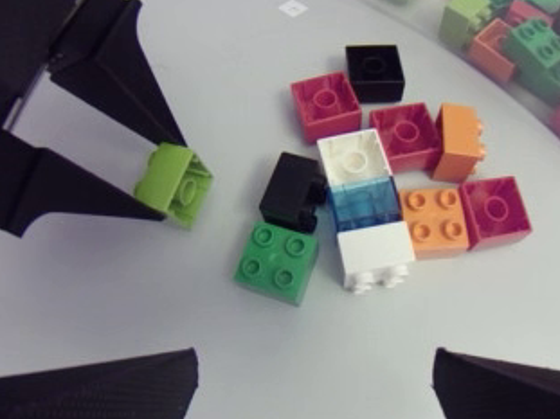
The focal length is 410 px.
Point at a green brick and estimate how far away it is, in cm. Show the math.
Location: (274, 268)
Endpoints: (244, 250), (310, 272)
Apparent size = √((310 − 244)² + (272 − 250)²) = 70 px
Physical size ≈ 3.3 cm
Depth = focal length × physical size / apparent size = 410 × 3.3 / 70 = 19.3 cm
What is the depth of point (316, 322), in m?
0.201
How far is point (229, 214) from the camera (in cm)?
21.9
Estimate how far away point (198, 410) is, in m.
0.190
